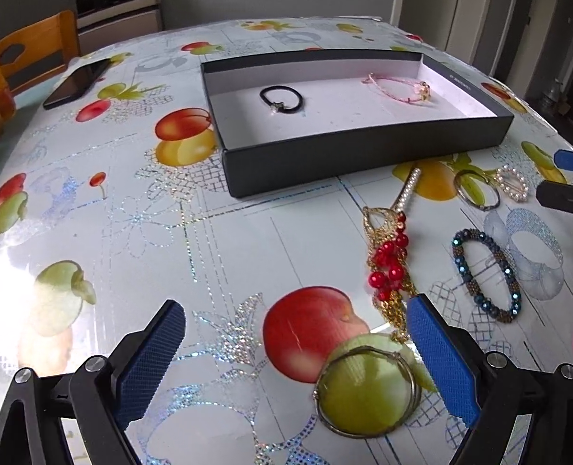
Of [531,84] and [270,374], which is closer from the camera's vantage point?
[270,374]

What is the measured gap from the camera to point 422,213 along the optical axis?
19.2 cm

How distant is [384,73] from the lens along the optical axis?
331 millimetres

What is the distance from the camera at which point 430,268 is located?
16.5 cm

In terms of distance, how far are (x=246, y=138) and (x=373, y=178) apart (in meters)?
0.11

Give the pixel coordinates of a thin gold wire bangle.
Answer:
(366, 390)

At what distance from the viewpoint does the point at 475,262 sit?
0.17 m

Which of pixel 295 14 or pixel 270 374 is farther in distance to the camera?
pixel 295 14

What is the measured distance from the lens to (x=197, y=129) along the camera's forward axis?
0.827ft

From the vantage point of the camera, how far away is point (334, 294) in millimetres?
156

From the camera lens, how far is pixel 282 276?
0.16 meters

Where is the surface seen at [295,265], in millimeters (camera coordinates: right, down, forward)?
(5, 19, 167)

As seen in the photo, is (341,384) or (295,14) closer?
(341,384)

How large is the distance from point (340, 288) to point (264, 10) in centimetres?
151.6

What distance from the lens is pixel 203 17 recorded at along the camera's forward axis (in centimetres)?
108.9

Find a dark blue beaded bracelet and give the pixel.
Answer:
[488, 276]

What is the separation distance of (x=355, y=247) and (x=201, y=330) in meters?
0.10

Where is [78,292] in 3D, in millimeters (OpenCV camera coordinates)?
(-131, 39, 149)

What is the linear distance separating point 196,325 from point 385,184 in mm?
161
